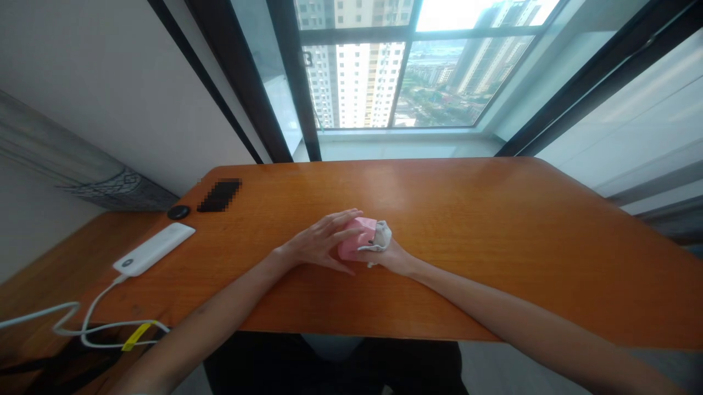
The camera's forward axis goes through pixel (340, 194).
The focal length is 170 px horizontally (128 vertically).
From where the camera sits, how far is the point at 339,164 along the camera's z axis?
2.121 ft

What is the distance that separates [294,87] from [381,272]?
716 millimetres

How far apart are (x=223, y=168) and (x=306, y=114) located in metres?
0.430

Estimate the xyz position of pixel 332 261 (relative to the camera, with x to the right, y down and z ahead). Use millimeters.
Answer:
(-14, 160, 307)

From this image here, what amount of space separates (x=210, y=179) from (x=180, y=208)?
16.4 centimetres

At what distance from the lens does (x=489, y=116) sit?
1796 millimetres

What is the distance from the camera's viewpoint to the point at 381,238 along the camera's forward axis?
0.281m

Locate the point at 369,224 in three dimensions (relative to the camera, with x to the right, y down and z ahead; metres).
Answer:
(0.053, 0.072, 0.313)

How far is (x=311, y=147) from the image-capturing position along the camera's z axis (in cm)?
73.6

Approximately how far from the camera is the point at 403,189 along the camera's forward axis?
50.2 cm

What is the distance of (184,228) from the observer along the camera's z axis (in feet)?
1.432

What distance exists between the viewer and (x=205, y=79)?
41.8cm

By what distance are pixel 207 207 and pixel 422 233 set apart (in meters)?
0.601

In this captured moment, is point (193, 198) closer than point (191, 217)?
No

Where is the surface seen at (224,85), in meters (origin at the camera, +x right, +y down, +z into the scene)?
(-0.319, -0.397, 0.464)

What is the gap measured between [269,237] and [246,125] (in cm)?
48.6

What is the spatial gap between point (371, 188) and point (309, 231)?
0.866ft

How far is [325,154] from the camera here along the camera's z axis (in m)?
2.205

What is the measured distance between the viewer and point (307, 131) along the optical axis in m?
0.657
